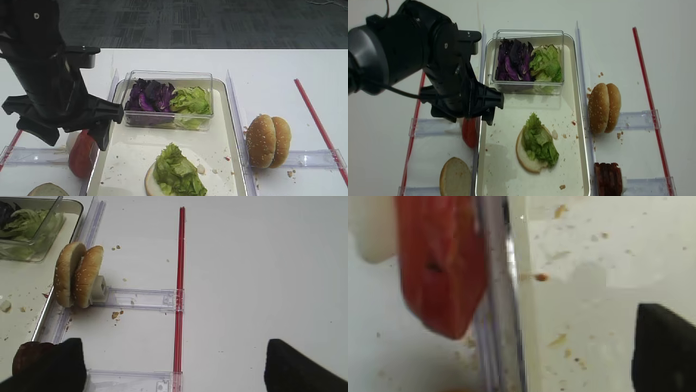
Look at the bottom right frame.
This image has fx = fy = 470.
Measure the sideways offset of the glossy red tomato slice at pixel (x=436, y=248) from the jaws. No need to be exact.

Roughly 16 mm left.

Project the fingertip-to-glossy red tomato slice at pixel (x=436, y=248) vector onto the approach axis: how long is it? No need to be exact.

32 mm forward.

